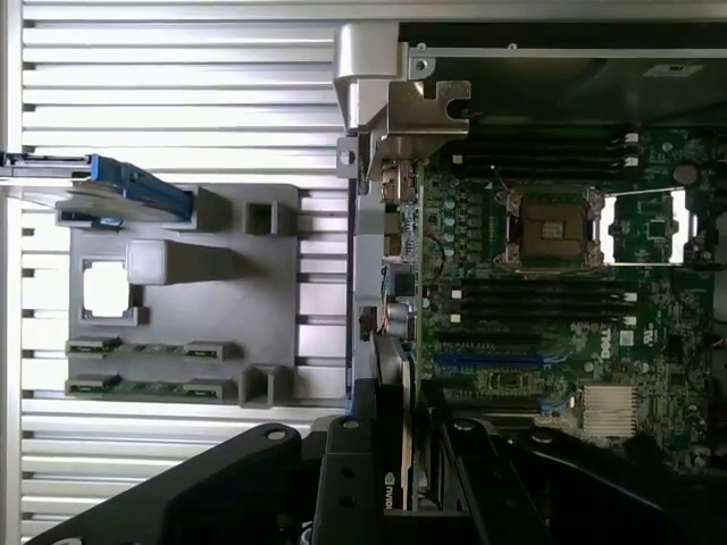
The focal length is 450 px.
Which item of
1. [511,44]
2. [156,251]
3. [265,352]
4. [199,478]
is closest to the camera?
[199,478]

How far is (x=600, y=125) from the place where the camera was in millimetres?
387

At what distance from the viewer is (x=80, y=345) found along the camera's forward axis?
40.3cm

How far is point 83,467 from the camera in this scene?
43.6 cm

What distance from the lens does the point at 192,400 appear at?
16.71 inches

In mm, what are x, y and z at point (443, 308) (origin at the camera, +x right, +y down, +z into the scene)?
(71, 27, 396)

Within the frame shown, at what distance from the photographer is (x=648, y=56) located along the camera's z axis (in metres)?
0.243

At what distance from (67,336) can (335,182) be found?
302mm

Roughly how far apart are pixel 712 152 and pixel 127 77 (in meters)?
0.541

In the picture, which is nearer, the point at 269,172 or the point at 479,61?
the point at 479,61

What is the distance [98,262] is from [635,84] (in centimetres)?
46.3

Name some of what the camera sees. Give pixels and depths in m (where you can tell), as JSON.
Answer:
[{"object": "silver bracket", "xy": [391, 107]}, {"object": "motherboard", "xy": [546, 305], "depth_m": 0.391}, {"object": "gpu", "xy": [391, 449]}]

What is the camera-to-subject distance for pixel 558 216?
0.389m

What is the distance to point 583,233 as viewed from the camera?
388 mm

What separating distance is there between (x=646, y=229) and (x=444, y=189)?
0.180m

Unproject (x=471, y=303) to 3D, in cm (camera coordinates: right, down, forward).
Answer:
(9.6, 2.3, 39.2)

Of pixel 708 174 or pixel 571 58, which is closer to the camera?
pixel 571 58

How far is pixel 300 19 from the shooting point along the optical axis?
41.6 cm
